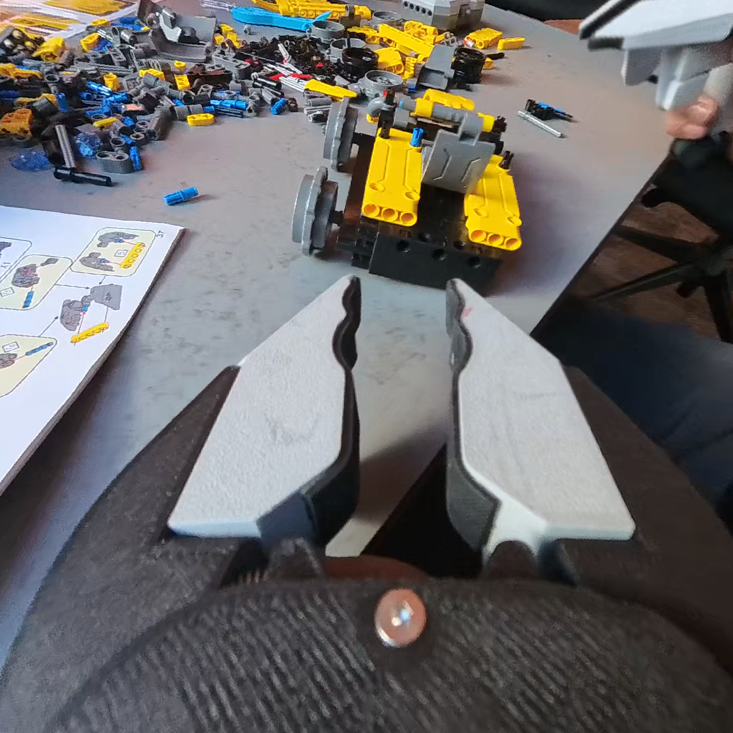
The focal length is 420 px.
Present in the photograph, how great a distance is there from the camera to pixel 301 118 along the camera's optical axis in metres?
0.286

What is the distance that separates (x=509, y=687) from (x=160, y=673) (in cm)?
3.7

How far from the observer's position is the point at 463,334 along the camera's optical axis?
0.102 m

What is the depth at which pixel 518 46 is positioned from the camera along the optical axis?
0.432 m

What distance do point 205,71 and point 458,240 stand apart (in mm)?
253

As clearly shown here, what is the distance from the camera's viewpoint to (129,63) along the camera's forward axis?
0.301 m

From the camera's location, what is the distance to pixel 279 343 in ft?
0.339

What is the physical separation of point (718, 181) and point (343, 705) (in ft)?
3.543

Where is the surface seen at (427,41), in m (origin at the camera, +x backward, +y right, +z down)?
(-0.380, 0.063, -0.323)

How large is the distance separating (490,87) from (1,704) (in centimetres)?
44.6

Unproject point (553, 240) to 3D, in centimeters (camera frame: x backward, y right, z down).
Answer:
(-22.6, 10.9, -7.3)

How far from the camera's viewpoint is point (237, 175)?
0.781ft

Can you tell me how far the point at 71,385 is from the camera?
0.149 meters

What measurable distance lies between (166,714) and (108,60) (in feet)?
1.306

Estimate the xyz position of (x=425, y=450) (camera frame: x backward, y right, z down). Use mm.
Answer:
(-150, 22, 28)

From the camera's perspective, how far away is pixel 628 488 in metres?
0.067

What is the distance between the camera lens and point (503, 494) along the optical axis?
6.8 centimetres
